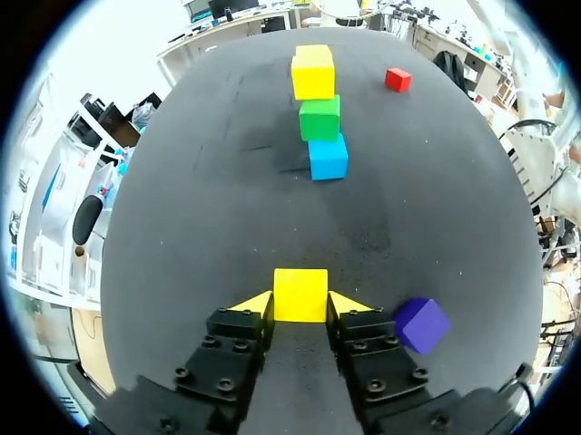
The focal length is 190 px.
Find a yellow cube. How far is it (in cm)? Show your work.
Pixel: (300, 290)
Edge pixels: (273, 295), (327, 295)
Size in the image = 327 - 273 = 54 px
Actual size ≈ 3.0 cm
Distance from the camera = focal length · actual size / size in the image = 190 · 3.0 / 54 = 10.6 cm
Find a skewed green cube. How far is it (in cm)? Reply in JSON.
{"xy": [320, 115], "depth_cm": 12.2}
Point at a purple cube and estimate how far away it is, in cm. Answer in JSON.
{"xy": [422, 323], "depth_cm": 9.3}
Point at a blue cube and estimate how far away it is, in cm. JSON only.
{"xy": [328, 156], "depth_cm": 14.2}
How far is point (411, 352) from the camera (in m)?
0.11
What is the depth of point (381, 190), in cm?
16.1
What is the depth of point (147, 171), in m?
0.21
